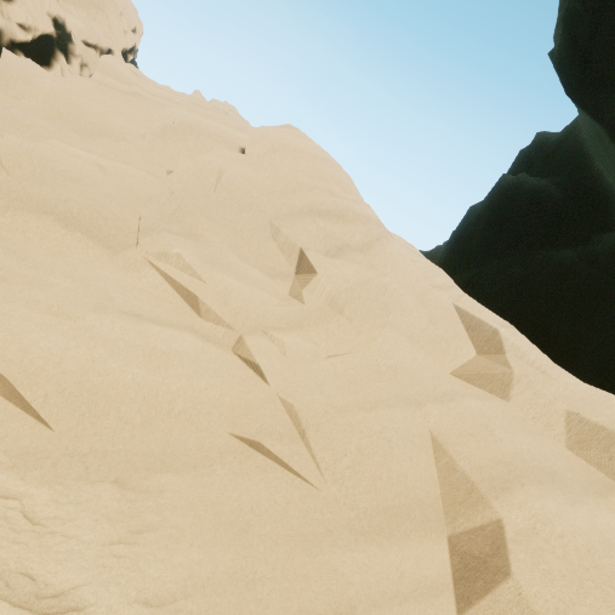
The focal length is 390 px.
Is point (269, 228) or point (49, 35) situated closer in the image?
point (269, 228)

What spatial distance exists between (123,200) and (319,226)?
2.37m

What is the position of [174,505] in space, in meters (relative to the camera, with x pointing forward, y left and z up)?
(2.53, 0.90, -1.32)

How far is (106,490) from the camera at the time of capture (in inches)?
97.5

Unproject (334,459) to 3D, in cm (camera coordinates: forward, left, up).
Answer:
(300, -20, -116)

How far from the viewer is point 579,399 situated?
3555 mm

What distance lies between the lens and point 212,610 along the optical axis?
6.99ft

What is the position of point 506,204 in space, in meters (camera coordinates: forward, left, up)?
(12.92, -6.32, 3.31)

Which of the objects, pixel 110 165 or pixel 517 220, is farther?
pixel 517 220

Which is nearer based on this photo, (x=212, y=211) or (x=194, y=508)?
(x=194, y=508)

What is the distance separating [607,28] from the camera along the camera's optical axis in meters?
7.90

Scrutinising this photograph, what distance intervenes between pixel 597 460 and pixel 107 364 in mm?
3937

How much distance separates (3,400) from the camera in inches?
107

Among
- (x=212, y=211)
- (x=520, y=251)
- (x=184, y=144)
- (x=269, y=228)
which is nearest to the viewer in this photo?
(x=212, y=211)

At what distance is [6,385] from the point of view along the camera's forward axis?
2592 mm

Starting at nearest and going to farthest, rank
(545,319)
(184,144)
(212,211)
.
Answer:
(212,211)
(184,144)
(545,319)

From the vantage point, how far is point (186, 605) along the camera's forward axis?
6.90 ft

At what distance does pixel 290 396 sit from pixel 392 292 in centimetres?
170

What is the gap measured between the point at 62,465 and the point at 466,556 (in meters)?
2.78

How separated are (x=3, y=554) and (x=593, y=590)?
3.22m

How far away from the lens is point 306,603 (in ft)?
7.51

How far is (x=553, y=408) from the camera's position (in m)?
3.57

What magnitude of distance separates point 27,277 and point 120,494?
194cm
